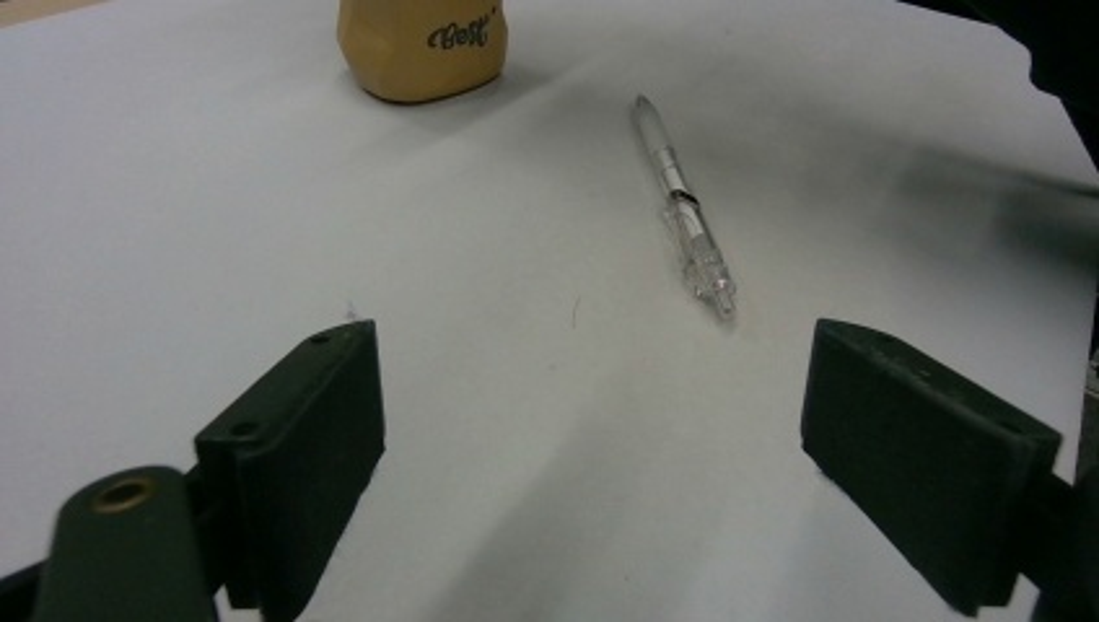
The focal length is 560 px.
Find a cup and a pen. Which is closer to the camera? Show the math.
Cup: at (423, 47), depth ≈ 25.9 cm
Pen: at (682, 208), depth ≈ 22.9 cm
Comparison: 22.9 < 25.9
Closer to the camera: pen
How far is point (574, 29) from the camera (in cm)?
35.8
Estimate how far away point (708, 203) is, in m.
0.25
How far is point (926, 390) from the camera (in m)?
0.07
